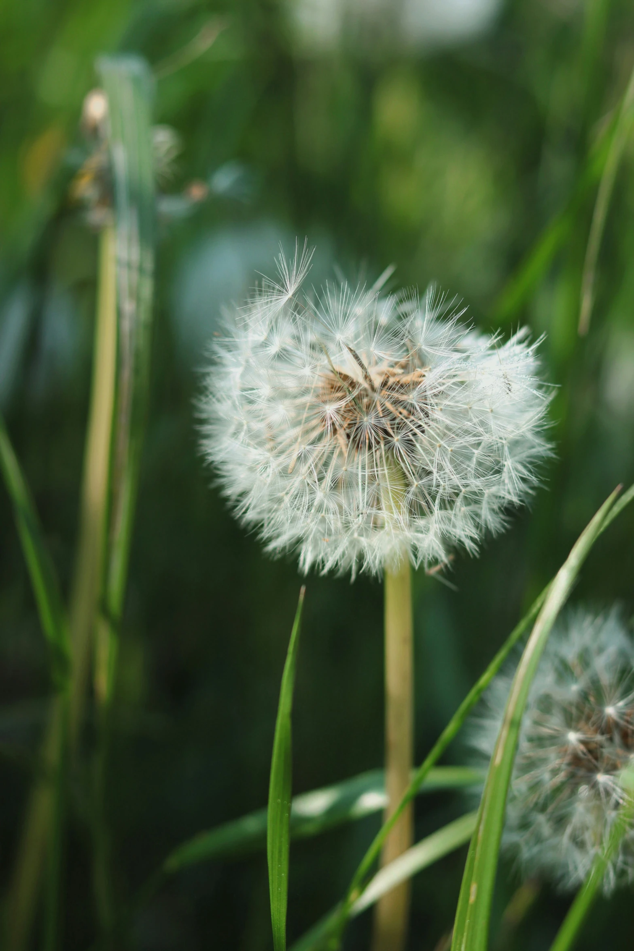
1. If you stretched a string from the out-of-focus plant stem at column 96, row 480 straight to the blade of grass at column 133, row 395, how long would it be in cm? Round it.
Around 4 centimetres
2. Of the two, the out-of-focus plant stem at column 96, row 480 and the blade of grass at column 133, row 395, which is closest to the camera?
The blade of grass
